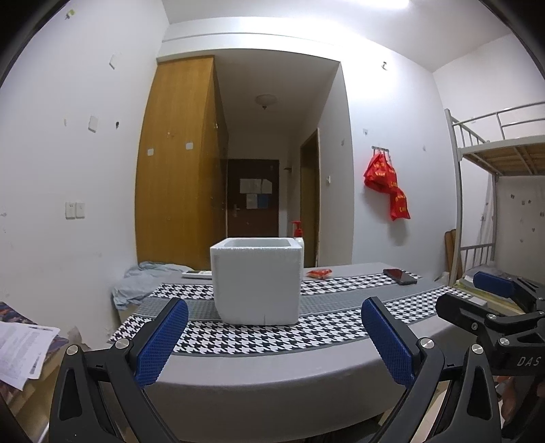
Prompt: Let me know the depth of the point at (111, 323). (in cm)
Response: Looks like 103 cm.

Prompt: Distance between the point at (247, 132) and the point at (290, 89) please
(in cm)
Response: The distance is about 188 cm.

Prompt: Which one is more distant from the lens: the point at (325, 214) or the point at (247, 132)?
Response: The point at (247, 132) sits farther back.

Prompt: Assess if the point at (156, 189) is at a larger distance from the camera than the point at (290, 89).
Response: no

Prompt: From this vantage point, how far off is the point at (209, 182)? (in cm)
Response: Around 214 cm.

Prompt: I'd like to know the distance between the point at (325, 214) and the point at (156, 189). (in cm)
Response: ~174 cm

Prompt: Say the depth of the point at (321, 256). (in cm)
Response: Estimated at 245 cm.

Prompt: How far apart, point to point, are the point at (321, 256) and the point at (111, 323)? (in cm)
Response: Looks like 223 cm.

